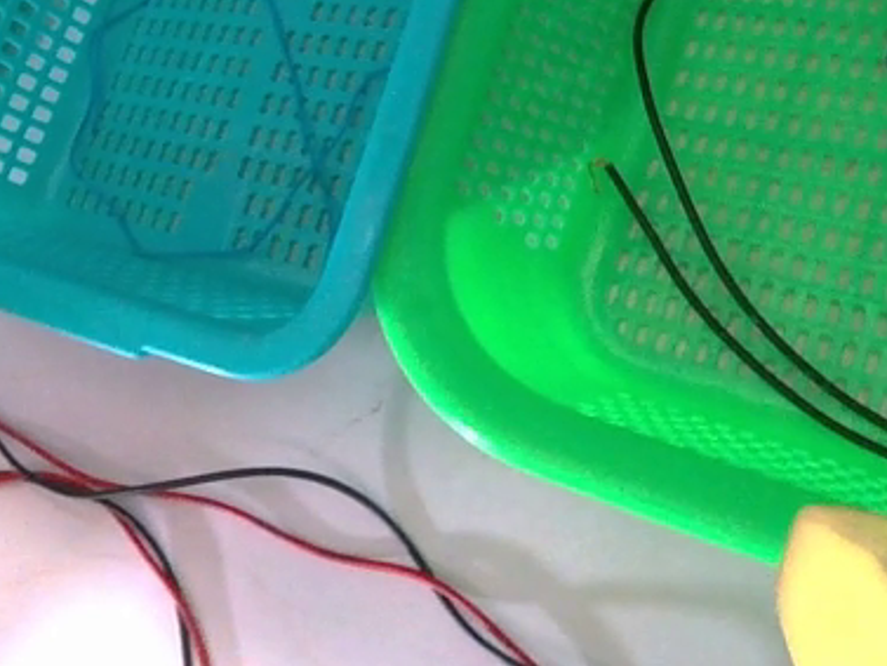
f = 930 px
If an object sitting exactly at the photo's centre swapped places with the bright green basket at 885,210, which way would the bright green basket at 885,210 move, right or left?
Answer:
Left.
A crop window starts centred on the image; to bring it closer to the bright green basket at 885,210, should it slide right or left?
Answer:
Right.
